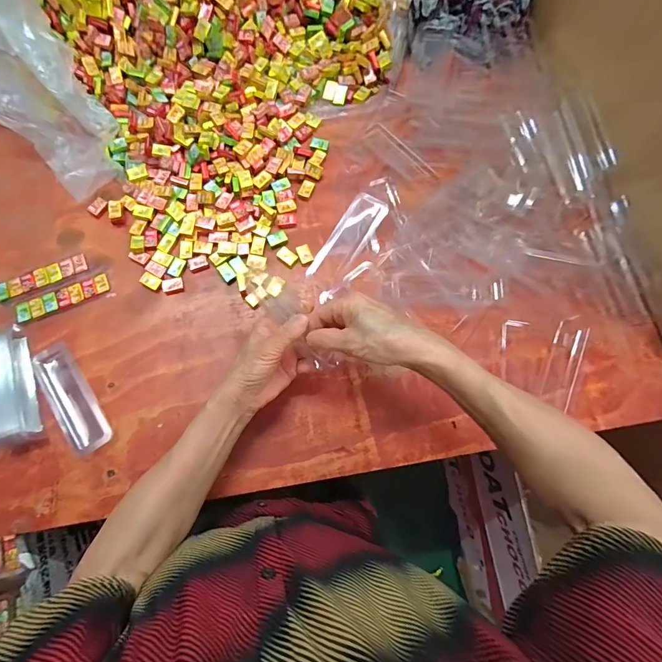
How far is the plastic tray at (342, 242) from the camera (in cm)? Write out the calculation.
Edge pixels: (377, 198), (318, 286)
Actual size ≈ 13.8 cm
Size in pixels = √((377 - 318)² + (286 - 198)²) = 106 px
Focal length ≈ 360 px
Depth = focal length · actual size / size in pixels = 360 · 13.8 / 106 = 46.9 cm
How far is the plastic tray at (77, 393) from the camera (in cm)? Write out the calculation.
Edge pixels: (46, 349), (96, 450)
Actual size ≈ 13.4 cm
Size in pixels = √((96 - 46)² + (450 - 349)²) = 113 px
Depth = focal length · actual size / size in pixels = 360 · 13.4 / 113 = 42.7 cm
